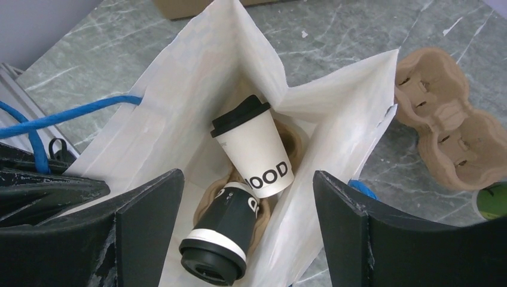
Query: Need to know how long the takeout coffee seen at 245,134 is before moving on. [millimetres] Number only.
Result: 120
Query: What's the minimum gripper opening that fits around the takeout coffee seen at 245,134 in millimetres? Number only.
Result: 67
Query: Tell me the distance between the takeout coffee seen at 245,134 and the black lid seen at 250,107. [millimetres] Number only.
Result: 31
